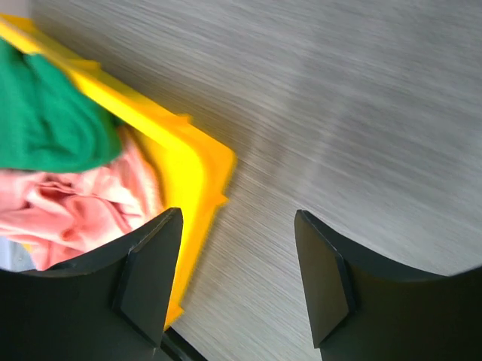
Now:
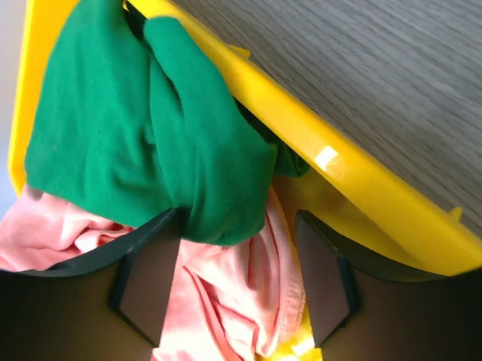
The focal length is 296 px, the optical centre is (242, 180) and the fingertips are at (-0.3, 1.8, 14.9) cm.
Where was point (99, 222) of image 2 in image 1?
[35, 179]
